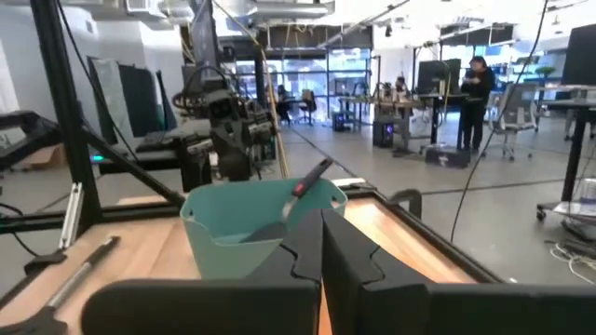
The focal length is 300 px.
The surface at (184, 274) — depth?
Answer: ~51.3 cm
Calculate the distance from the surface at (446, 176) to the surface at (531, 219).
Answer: ~119.2 cm
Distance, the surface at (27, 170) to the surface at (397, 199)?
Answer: ~524.4 cm
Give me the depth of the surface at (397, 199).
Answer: ~73.3 cm
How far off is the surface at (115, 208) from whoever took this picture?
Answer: ~76.8 cm
